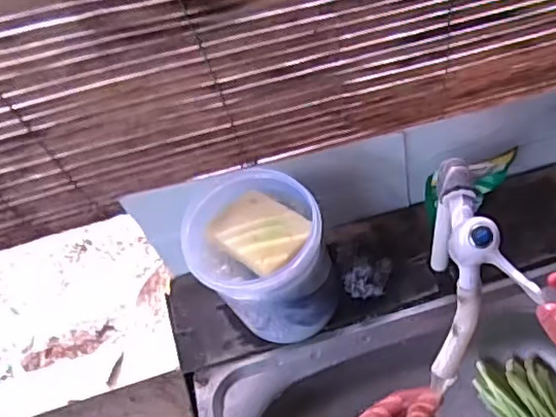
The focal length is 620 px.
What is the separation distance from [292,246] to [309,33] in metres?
0.241

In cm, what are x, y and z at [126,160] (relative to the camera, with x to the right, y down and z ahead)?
(-17.1, -5.3, 82.4)

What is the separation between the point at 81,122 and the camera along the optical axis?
0.763 m

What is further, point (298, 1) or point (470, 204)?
point (298, 1)

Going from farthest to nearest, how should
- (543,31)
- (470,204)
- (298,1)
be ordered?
(543,31)
(298,1)
(470,204)

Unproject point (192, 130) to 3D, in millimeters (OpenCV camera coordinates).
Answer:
(-92, -89, 804)

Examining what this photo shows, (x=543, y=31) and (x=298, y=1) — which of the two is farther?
(x=543, y=31)

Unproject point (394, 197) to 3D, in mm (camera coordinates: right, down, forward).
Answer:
(150, -14, 772)

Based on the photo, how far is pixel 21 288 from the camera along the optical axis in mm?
2176

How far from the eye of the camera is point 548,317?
0.427m

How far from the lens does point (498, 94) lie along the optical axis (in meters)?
0.821

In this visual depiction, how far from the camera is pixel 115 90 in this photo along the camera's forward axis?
0.728m

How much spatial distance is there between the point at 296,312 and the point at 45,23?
1.173 feet

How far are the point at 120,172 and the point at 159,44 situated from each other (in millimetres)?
203

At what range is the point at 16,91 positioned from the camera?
715 mm

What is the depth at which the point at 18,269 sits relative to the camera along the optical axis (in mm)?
2196

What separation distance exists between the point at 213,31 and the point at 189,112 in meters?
0.126

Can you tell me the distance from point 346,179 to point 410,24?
7.51 inches

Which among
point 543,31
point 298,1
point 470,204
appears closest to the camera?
point 470,204

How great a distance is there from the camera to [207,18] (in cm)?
66.5

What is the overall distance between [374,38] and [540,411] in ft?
1.598

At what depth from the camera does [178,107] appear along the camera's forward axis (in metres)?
0.763
